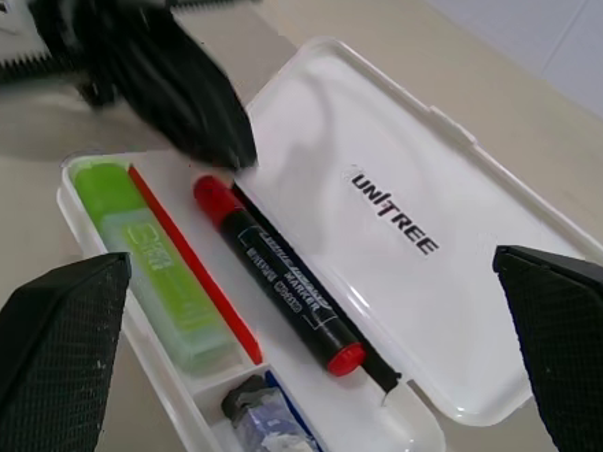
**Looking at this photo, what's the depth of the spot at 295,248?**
Its depth is about 266 mm.

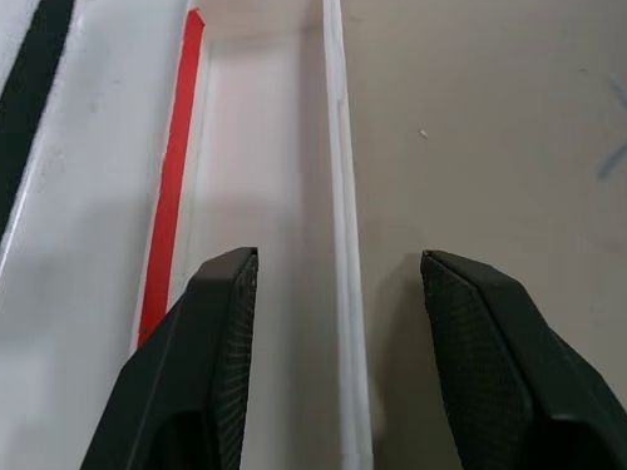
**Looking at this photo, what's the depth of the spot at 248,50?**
Its depth is about 144 mm.

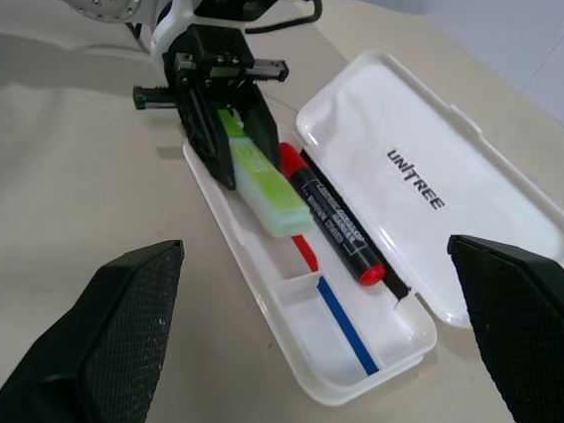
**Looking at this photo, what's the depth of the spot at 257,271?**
Its depth is about 218 mm.

